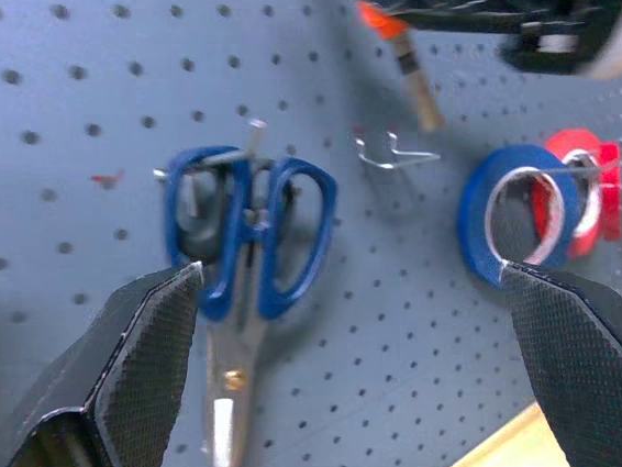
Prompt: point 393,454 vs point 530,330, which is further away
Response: point 393,454

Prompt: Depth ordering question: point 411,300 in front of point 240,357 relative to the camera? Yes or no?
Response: no

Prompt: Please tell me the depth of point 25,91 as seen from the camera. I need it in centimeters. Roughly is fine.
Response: 18 cm

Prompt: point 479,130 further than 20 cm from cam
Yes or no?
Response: yes

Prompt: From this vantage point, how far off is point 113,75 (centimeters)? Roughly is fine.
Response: 20 cm

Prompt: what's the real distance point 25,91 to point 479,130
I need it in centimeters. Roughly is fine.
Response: 29 cm

